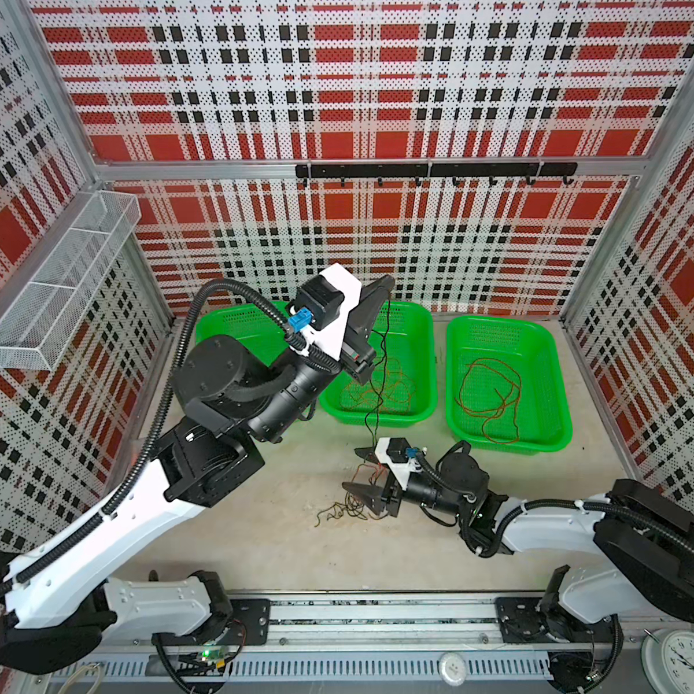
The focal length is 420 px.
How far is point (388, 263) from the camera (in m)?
1.16
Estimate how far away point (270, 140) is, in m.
0.88
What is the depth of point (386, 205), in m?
1.00
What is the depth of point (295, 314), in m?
0.41
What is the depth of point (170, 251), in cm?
109.6
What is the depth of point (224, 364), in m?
0.34
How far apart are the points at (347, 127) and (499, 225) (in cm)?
44.6
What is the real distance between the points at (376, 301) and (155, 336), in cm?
101.1
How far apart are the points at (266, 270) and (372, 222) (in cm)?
31.9
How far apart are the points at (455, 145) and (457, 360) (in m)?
0.52
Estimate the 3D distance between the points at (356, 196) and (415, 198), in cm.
13.9
